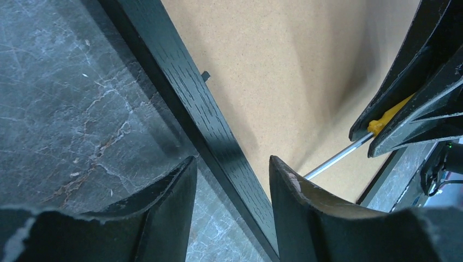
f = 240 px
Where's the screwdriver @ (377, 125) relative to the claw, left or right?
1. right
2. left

1

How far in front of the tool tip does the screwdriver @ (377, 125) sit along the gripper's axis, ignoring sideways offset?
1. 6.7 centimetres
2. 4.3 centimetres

2

